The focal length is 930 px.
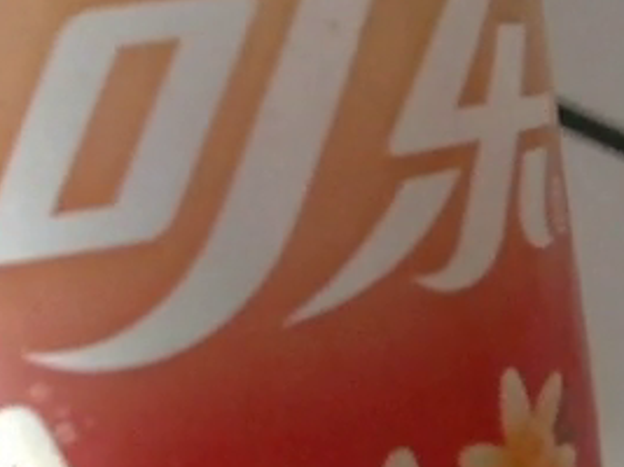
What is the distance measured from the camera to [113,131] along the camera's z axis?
0.05 m

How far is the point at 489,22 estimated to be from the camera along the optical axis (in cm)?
6.4

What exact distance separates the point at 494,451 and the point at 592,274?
0.08 meters

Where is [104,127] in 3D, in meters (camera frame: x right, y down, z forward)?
(-0.012, -0.006, 0.050)

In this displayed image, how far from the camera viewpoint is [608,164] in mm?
139

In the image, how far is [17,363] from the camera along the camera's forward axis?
0.05 meters

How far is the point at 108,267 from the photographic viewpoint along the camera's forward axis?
5.0 centimetres

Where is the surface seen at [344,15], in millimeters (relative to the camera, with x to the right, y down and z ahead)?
(2, -13, 55)

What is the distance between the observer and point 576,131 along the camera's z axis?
138 millimetres

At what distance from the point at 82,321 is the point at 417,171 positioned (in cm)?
2.2

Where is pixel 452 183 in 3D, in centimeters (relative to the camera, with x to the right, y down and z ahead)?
(0.9, -0.3, 6.0)

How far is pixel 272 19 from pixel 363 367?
0.069 feet

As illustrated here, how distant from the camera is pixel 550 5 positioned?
136 millimetres

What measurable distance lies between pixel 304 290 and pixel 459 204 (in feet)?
0.04

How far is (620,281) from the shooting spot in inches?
5.53

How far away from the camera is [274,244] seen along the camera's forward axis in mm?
53
